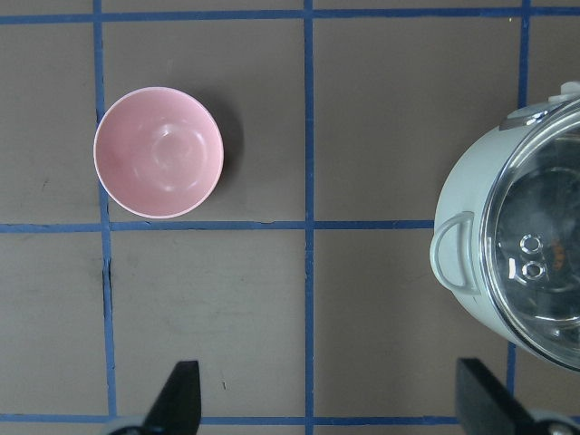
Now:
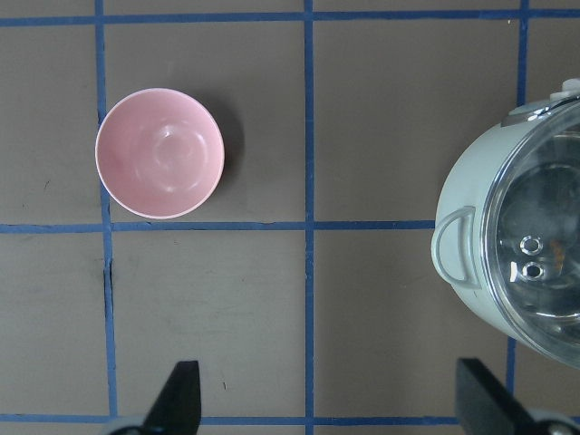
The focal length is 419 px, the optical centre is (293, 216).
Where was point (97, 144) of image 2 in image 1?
[95, 143]
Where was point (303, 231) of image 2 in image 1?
[302, 231]
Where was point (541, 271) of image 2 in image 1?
[541, 270]
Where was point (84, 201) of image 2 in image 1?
[83, 200]
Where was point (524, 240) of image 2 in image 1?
[524, 239]
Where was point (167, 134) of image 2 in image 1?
[166, 133]
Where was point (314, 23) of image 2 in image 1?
[314, 20]
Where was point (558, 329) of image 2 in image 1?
[557, 333]
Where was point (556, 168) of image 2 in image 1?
[556, 171]
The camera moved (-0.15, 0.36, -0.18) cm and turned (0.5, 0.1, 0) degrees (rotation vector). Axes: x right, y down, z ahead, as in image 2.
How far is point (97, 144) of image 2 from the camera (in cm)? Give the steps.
Same point in image 1: (95, 143)
Lens distortion: small
With the camera's turn undone = (95, 143) rotated by (-0.5, -0.1, 0) degrees = (94, 147)
Shift in x = 94 − 97 = -3 px, too small to triangulate
Depth ≈ 43.6 cm
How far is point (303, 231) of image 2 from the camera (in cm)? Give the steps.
Same point in image 1: (302, 231)
Lens distortion: small
With the camera's turn undone = (302, 231) rotated by (-0.5, -0.1, 0) degrees = (301, 235)
Shift in y = 235 − 231 = 4 px, too small to triangulate
Depth ≈ 49.1 cm
